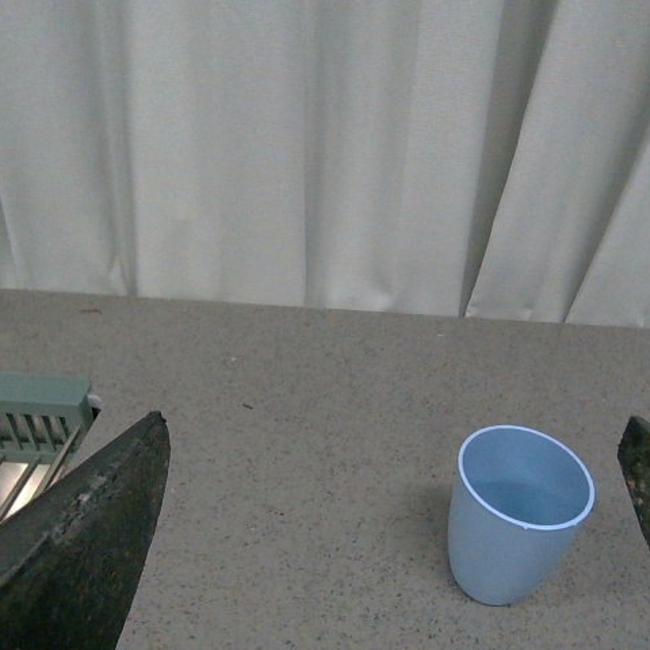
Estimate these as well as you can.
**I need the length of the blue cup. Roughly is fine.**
113 millimetres

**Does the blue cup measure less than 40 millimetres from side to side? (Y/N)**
N

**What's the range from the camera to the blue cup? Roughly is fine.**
372 millimetres

